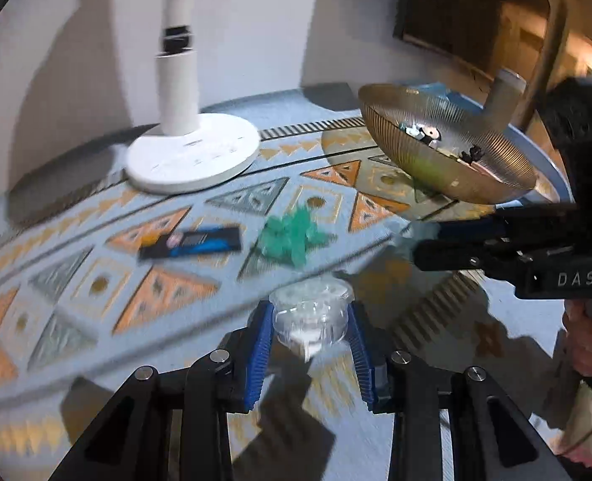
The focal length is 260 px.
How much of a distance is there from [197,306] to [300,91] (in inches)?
14.80

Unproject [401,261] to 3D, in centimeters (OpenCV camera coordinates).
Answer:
(8.6, 1.7, 19.9)

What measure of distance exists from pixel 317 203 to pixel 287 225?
0.138 feet

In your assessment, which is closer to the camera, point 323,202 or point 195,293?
point 195,293

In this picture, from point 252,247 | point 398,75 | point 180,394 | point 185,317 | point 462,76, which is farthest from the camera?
point 462,76

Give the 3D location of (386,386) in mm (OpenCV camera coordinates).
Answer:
(27, 44, 66)

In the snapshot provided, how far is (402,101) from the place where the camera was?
341mm

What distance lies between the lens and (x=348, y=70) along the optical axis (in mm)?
389

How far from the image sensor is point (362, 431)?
114mm

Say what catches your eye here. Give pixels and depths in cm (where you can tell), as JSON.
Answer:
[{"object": "patterned cloth", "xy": [102, 263], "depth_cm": 16.4}, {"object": "clear plastic container", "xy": [309, 317]}]

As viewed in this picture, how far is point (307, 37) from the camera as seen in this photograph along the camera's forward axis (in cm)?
30.9

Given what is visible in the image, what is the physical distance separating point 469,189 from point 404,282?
12.2 centimetres

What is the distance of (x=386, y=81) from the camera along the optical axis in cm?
44.3

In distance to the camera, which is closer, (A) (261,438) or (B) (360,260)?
(A) (261,438)

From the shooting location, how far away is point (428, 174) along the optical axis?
230 mm

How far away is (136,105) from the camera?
262 millimetres

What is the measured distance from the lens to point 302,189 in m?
0.244

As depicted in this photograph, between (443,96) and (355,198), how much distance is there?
1.414 ft
